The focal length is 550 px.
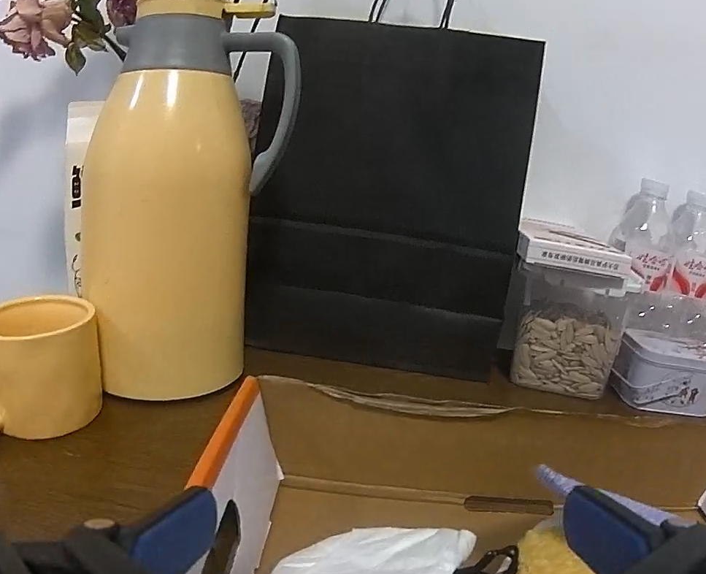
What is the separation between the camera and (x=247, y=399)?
0.274 metres

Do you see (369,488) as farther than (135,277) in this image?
No

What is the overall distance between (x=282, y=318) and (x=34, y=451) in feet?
0.889

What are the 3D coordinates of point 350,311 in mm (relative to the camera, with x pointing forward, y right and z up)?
(513, -3, -23)

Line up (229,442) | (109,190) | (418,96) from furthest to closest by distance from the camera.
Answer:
(418,96) → (109,190) → (229,442)

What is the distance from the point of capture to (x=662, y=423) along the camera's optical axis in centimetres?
29.4

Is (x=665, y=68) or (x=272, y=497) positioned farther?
(x=665, y=68)

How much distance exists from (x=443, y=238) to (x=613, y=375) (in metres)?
0.231

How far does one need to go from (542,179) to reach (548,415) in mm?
354

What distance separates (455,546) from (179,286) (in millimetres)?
268

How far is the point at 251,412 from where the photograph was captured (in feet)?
0.900

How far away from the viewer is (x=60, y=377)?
1.079ft

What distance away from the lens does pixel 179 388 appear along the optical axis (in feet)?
1.311

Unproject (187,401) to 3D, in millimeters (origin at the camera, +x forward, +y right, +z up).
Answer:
(407, -131, -87)

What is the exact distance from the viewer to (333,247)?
20.00 inches

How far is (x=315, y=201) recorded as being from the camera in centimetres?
50.5

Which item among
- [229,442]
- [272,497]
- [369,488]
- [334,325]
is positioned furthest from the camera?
[334,325]

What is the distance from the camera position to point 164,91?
363 millimetres

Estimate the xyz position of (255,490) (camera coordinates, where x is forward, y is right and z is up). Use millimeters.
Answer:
(260, -51, -102)

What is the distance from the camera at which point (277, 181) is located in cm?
50.8

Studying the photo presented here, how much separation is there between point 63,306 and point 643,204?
1.895 feet

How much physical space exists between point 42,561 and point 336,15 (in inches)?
23.59

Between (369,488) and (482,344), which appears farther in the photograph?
(482,344)
